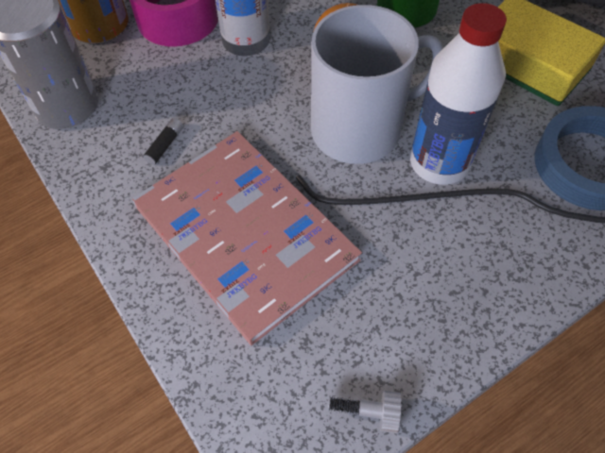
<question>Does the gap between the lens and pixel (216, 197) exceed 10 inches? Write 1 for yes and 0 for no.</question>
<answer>1</answer>
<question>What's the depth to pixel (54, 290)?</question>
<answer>55.5 inches.</answer>
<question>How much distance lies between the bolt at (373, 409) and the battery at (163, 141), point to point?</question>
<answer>12.3 inches.</answer>
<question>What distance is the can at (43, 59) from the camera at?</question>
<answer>20.5 inches.</answer>
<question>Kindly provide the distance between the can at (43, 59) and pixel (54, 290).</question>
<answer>39.4 inches.</answer>
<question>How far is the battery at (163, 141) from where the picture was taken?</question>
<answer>22.6 inches.</answer>
